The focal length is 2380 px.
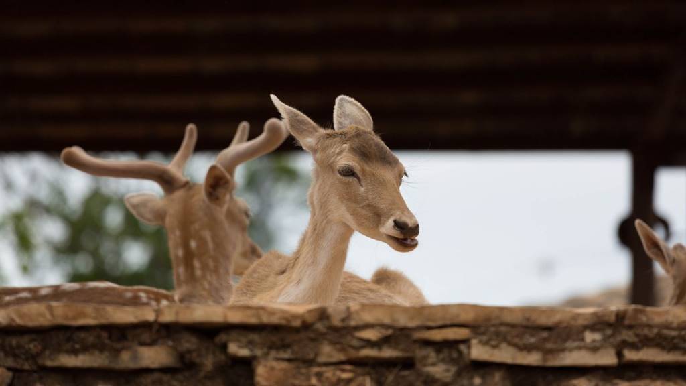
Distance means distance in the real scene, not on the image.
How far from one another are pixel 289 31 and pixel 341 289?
620 centimetres

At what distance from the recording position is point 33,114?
2130 cm

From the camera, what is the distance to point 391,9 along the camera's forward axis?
18.2 meters

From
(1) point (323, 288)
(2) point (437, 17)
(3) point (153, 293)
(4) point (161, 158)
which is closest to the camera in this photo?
(1) point (323, 288)

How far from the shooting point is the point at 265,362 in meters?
7.79

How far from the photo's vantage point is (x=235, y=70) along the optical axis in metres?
20.0

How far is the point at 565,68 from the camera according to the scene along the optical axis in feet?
64.4

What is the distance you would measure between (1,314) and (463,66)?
11988mm

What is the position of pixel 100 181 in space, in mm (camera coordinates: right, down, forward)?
(-5147, -248, 50469)

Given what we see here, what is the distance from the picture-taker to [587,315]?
7848 millimetres

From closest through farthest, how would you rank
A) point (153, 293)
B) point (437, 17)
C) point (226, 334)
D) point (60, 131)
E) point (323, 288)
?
1. point (226, 334)
2. point (323, 288)
3. point (153, 293)
4. point (437, 17)
5. point (60, 131)

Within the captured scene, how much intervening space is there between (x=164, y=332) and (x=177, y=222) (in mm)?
7481

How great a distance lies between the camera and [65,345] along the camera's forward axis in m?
7.88

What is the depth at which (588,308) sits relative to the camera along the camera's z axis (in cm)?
801

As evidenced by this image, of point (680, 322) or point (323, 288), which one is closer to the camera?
point (680, 322)

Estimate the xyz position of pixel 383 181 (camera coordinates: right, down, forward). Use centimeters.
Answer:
(19, -6, 1145)

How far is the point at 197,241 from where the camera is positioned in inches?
596

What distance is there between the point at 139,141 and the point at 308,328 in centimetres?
1429

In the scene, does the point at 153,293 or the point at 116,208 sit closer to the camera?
the point at 153,293

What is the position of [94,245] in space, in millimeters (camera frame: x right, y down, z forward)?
(-4886, 1035, 46875)

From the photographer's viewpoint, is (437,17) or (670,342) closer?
(670,342)

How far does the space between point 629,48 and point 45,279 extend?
26.8 m

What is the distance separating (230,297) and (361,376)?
6952 mm
